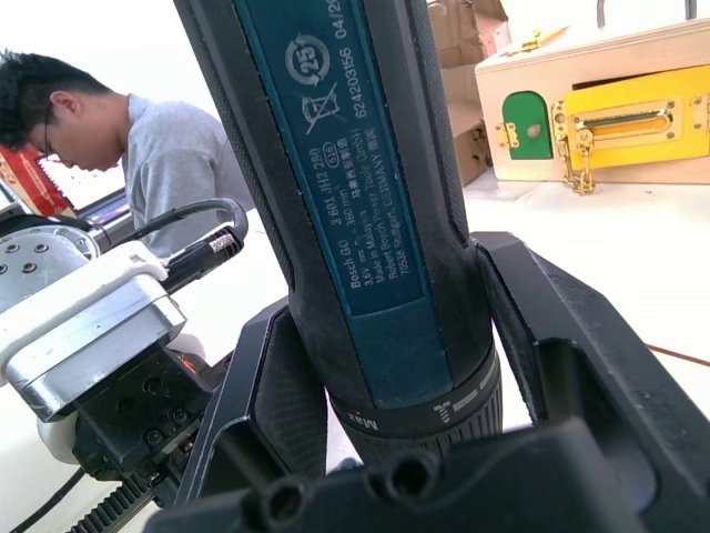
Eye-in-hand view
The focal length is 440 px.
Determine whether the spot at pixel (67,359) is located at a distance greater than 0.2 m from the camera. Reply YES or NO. NO
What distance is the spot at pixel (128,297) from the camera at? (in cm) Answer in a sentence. The camera is separated from the spot at pixel (128,297) by 10.7 cm.
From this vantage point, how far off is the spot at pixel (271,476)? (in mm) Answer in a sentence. The distance between the lens and the spot at pixel (271,476) is 64 mm.
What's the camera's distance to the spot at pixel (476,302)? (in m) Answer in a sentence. Looking through the camera, the spot at pixel (476,302) is about 0.075 m away.
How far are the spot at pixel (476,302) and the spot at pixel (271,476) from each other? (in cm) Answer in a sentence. The spot at pixel (476,302) and the spot at pixel (271,476) are 4.3 cm apart.
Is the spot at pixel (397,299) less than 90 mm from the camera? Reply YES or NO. YES
